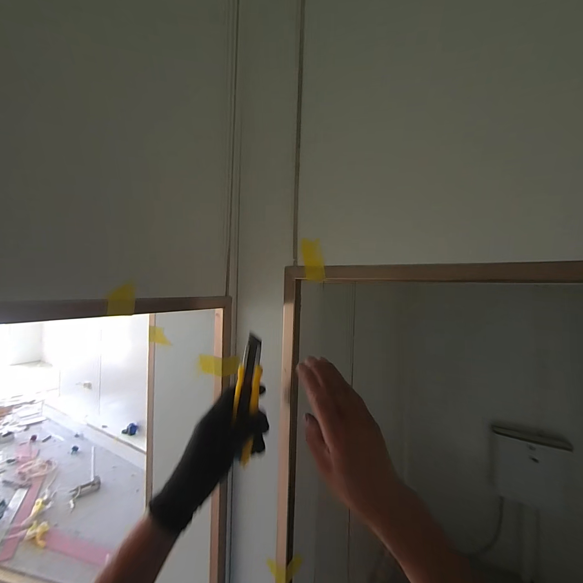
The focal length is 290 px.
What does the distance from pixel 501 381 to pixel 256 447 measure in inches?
62.75

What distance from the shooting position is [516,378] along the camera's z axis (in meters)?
1.430

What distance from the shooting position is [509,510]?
4.542ft

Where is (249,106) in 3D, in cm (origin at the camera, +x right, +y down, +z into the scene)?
(-7.0, -30.7, 48.5)

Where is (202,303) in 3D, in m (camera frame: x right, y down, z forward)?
(-0.136, 0.018, 0.444)

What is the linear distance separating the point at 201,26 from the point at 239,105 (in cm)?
12.5

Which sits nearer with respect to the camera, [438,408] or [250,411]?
[250,411]

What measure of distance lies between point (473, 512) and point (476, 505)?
0.037m

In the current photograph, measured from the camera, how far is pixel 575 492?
1.313 m

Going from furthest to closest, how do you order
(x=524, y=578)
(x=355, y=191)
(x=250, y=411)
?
(x=524, y=578) → (x=355, y=191) → (x=250, y=411)

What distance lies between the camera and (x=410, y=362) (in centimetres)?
170.6

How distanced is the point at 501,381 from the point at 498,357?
0.118m

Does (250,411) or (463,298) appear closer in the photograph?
(250,411)

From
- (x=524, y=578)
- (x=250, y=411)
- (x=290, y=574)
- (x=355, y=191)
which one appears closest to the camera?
(x=250, y=411)

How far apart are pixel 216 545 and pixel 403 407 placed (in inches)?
56.85

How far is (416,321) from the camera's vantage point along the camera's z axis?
1.710 m

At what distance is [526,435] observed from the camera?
4.616 feet

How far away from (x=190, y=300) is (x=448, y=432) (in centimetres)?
169.4

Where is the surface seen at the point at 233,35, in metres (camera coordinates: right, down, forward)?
(-0.093, -0.407, 0.464)

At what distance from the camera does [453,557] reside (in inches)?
54.29

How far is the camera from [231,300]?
0.482 meters

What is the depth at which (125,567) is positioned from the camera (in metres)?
0.276

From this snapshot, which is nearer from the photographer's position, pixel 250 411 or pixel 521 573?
pixel 250 411
